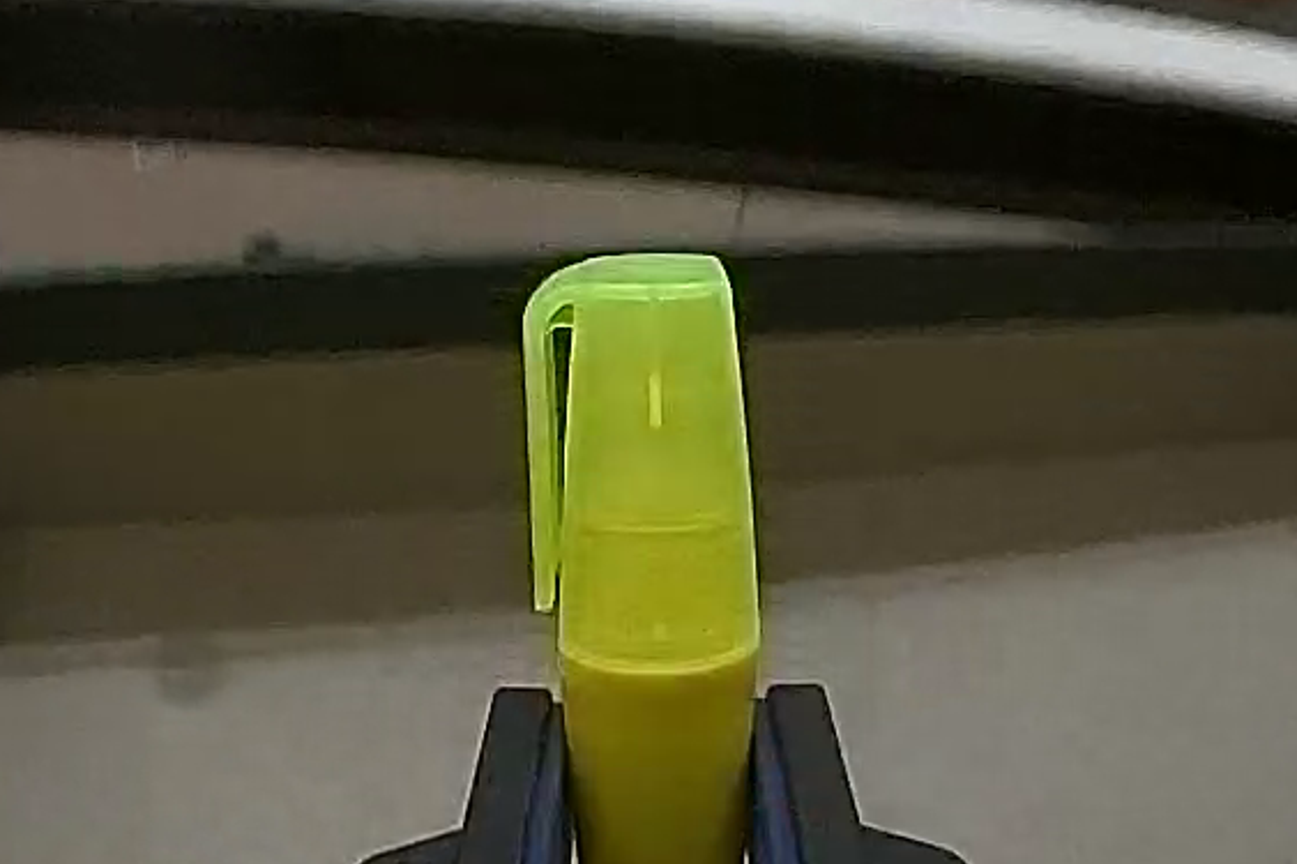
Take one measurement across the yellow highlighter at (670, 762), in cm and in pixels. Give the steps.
Physical size: about 1.4 cm
Opposite edges: (569, 770), (748, 757)
Size in the image = sqrt((748 - 569)^2 + (770 - 757)^2) = 179 px
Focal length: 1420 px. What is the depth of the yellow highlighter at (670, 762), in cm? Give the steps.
Distance = focal length * physical size / size in the image = 1420 * 1.4 / 179 = 11.1 cm
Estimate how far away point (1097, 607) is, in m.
0.24
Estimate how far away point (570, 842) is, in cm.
10.3
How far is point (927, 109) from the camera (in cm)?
100.1
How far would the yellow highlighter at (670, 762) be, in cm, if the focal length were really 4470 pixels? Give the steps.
Distance = focal length * physical size / size in the image = 4470 * 1.4 / 179 = 35.0 cm
